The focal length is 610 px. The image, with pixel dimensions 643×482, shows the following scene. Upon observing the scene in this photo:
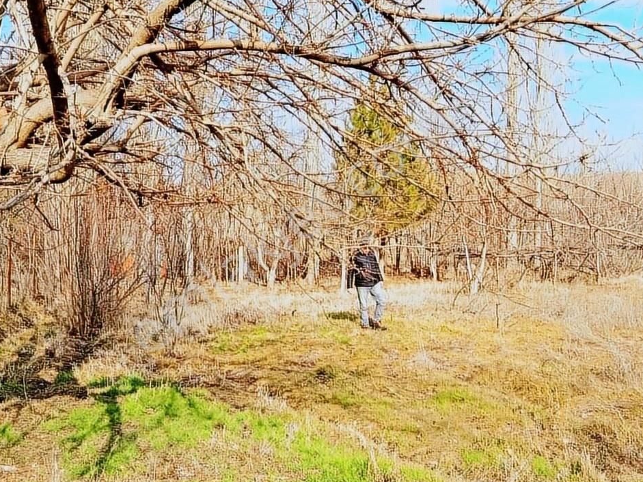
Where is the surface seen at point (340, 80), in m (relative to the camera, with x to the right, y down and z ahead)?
(0.12, -1.04, 3.94)

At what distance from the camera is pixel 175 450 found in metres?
5.16

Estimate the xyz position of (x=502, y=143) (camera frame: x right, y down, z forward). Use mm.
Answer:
(1027, -554, 3503)

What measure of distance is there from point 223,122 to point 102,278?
22.7 feet

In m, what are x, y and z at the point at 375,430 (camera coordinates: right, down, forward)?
(0.53, 1.88, 6.06)

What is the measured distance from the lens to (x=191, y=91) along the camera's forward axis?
13.9ft

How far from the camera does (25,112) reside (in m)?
3.93

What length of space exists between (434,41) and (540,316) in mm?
9778

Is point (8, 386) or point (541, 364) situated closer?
point (8, 386)

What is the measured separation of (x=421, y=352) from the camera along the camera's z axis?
9.55 meters

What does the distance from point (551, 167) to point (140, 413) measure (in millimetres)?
4704

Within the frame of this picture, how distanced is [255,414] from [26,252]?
8090 millimetres

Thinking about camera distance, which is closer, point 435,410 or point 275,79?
point 275,79

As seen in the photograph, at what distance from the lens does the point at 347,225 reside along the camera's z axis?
363 cm

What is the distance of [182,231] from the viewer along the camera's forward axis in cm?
1061

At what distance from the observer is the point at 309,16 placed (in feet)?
12.7

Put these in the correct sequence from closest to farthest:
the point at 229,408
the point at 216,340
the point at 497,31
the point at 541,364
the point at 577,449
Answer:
the point at 497,31
the point at 577,449
the point at 229,408
the point at 541,364
the point at 216,340

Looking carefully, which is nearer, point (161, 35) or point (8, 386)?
point (161, 35)

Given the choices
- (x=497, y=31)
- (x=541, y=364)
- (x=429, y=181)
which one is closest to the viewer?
(x=497, y=31)

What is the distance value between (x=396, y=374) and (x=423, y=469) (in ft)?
12.1

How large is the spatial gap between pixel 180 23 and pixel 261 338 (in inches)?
295

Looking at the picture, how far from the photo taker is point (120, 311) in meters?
10.7

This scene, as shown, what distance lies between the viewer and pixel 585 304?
12220 millimetres
